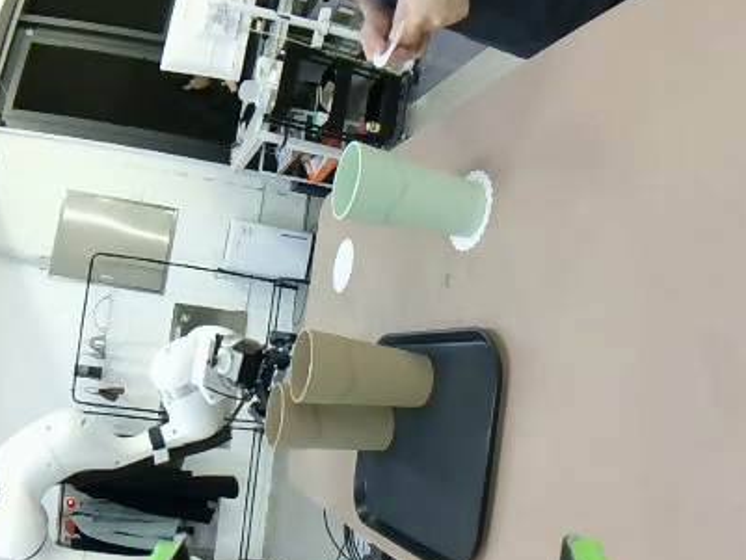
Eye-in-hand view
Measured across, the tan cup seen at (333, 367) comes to 7.1 centimetres.
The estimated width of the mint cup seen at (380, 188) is 6.9 centimetres.
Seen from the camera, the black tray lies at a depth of 78.6 centimetres.
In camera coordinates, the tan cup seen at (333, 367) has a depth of 74.0 centimetres.
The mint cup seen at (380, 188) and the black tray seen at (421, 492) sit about 35.6 centimetres from each other.
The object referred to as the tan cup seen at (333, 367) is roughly 16.8 centimetres long.
